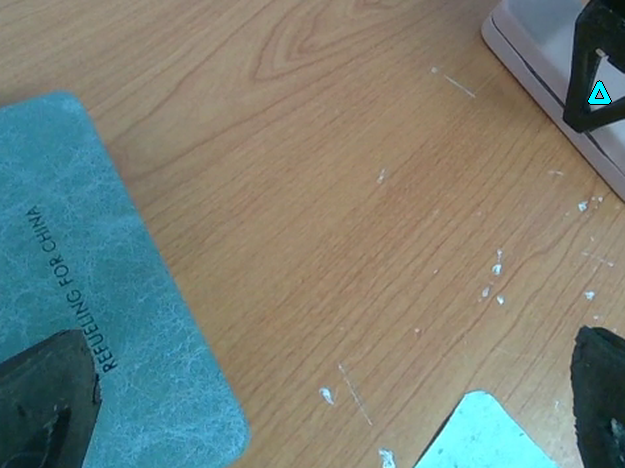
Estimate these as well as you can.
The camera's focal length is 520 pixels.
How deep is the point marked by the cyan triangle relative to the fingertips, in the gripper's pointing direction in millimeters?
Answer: 235 mm
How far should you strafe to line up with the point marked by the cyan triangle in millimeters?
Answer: Right 164 mm
